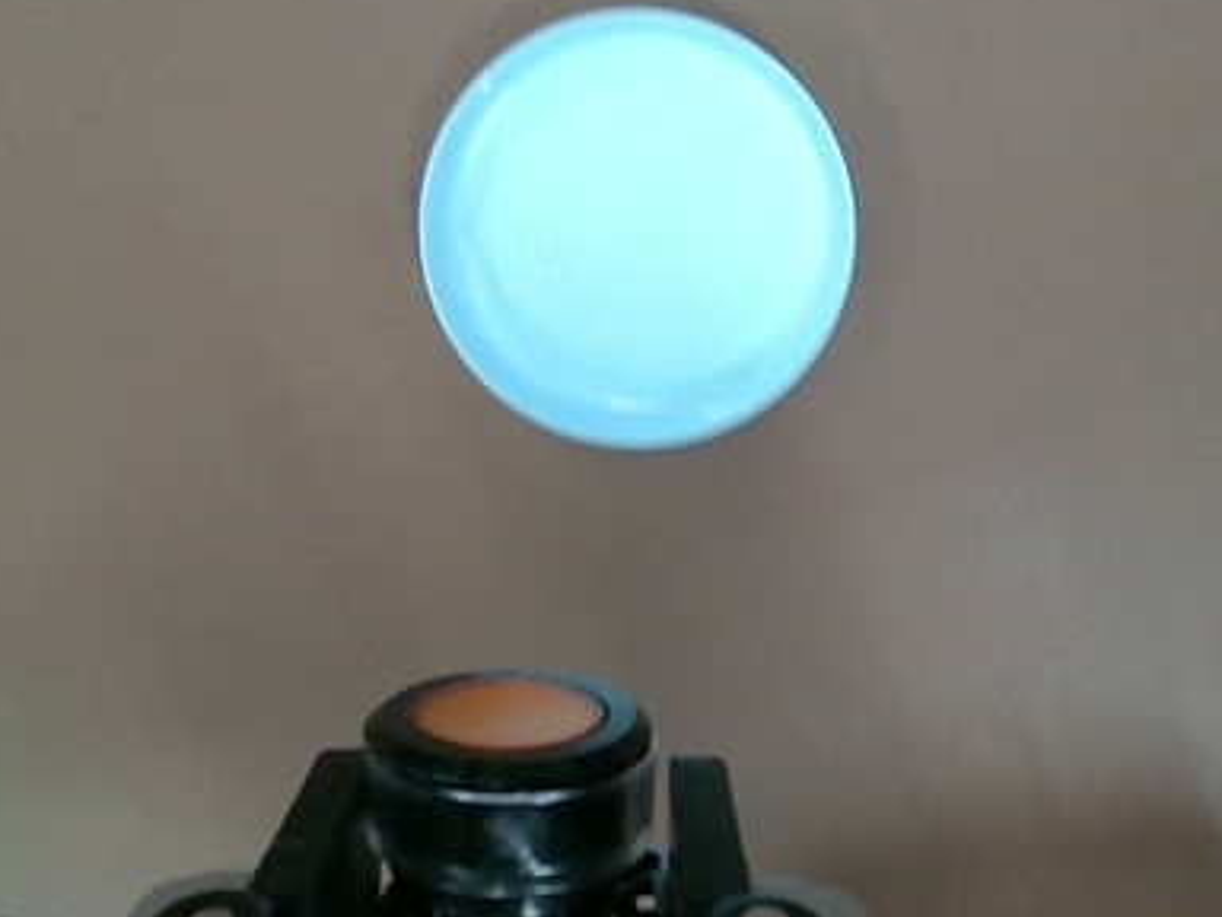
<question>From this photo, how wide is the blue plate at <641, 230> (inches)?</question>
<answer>7.4</answer>
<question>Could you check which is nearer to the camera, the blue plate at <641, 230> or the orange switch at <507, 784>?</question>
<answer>orange switch</answer>
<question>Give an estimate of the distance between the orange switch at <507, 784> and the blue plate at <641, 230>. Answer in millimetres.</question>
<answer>419</answer>
